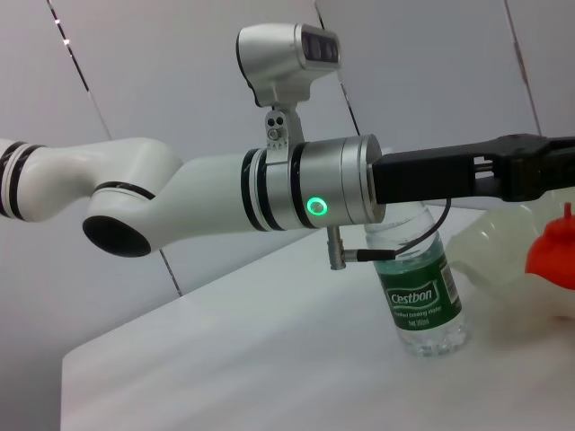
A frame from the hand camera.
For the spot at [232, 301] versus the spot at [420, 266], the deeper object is the spot at [232, 301].
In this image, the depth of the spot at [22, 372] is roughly 0.823 metres.
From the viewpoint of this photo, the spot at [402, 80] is 0.803 metres away.
